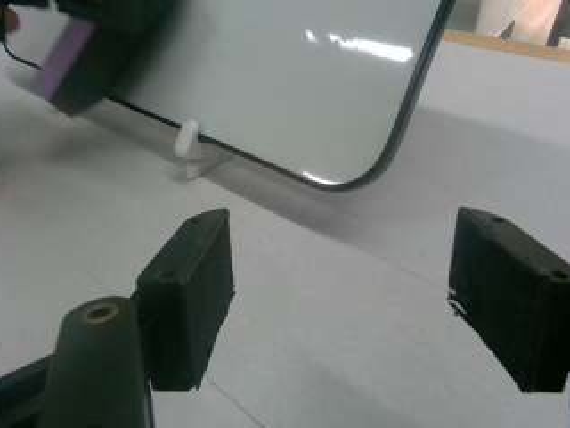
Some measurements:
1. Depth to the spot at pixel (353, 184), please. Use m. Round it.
0.18 m.
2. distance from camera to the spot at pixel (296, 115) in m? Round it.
0.20 m.
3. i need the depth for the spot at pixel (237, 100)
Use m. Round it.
0.22 m.
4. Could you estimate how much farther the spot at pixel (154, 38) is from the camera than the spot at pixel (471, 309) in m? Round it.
0.17 m.
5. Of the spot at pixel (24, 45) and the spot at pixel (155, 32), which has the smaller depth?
The spot at pixel (155, 32).
